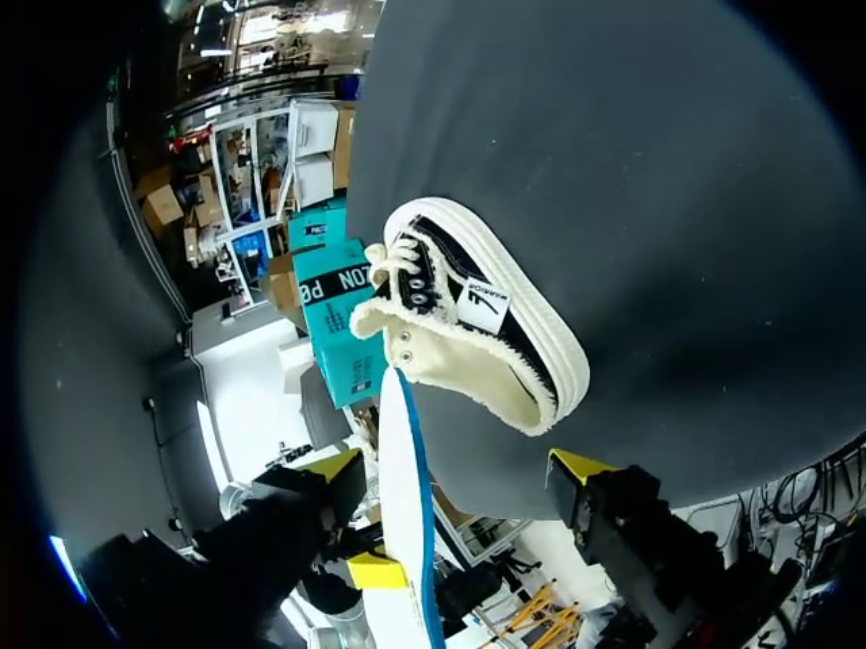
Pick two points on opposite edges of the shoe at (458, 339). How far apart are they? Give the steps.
Actual size ~ 12.5 cm
Edge pixels: (422, 383), (519, 268)
Size in pixels = sqrt((519 - 422)**2 + (383 - 268)**2) = 150 px
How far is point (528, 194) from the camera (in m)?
0.184
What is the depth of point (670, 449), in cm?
14.4
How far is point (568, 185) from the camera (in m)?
0.155
